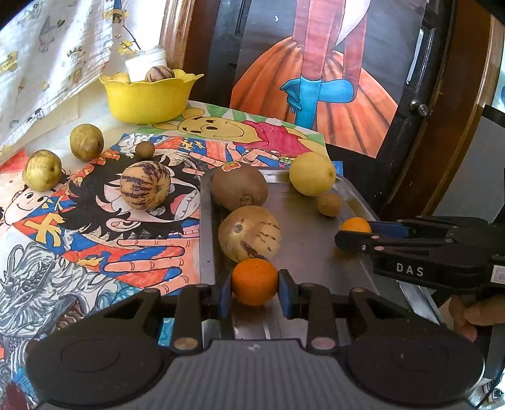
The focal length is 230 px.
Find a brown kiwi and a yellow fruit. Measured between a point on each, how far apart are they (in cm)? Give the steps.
Brown kiwi: at (237, 185), depth ≈ 21.9 cm
Yellow fruit: at (312, 172), depth ≈ 25.9 cm
Difference in the image plane ≈ 8.6 cm
Depth difference = 25.9 − 21.9 = 4.0 cm
Straight-line distance = √(difference in the image plane² + depth difference²) = √(8.6² + 4.0²) = 9.5 cm
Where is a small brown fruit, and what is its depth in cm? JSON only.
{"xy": [328, 201], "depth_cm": 25.6}
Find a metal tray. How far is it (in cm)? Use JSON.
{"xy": [309, 254], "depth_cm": 21.5}
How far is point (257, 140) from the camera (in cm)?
42.9
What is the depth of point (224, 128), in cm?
45.5
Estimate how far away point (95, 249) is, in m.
0.167
